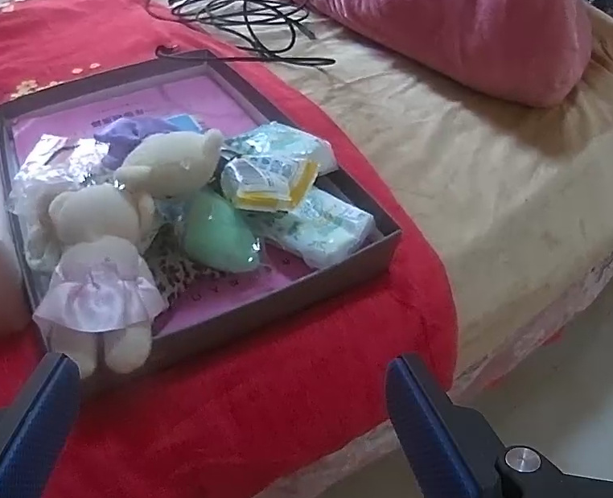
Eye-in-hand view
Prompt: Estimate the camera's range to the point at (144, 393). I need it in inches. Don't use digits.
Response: Ten inches.

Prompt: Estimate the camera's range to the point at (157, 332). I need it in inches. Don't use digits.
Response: Eleven inches.

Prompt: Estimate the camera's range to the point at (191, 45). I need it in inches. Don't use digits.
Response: Twenty-two inches.

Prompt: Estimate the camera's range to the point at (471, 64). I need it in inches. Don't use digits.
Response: Twenty inches.

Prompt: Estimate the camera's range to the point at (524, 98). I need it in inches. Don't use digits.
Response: Twenty inches.

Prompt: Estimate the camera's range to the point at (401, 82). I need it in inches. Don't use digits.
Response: Twenty-one inches.

